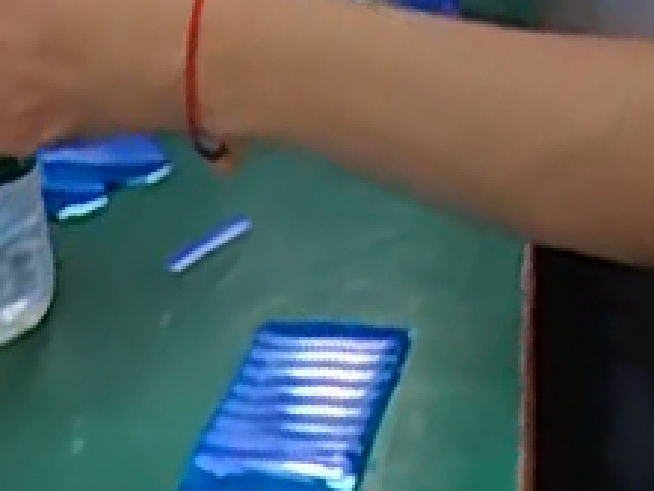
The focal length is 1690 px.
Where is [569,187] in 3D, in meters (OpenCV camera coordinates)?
(0.079, -0.019, 0.562)

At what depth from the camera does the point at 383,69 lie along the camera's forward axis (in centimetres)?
56.2

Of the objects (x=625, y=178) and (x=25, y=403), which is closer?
(x=625, y=178)

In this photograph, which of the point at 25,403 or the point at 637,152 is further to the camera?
the point at 25,403

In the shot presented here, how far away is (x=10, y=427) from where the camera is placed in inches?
23.82

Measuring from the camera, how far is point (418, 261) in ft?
2.335

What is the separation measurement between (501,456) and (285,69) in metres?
0.152

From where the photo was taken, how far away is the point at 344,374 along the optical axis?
0.596 meters

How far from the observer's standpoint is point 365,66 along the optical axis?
0.566 metres

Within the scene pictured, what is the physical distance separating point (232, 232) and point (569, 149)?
0.802ft

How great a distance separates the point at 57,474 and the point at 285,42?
6.59 inches

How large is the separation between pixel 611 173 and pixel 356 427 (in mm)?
121

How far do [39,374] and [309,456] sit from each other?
0.133 meters

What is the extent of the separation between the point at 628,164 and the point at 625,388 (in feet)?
1.039

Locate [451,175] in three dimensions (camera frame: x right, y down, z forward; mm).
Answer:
(42, -24, 581)

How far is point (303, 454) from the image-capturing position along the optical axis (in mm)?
562

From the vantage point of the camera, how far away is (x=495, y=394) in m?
0.589

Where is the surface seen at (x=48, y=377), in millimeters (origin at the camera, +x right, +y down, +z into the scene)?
(-106, 50, 642)

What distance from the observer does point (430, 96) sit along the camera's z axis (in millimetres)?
562

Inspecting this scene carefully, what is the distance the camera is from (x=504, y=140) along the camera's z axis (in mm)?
556
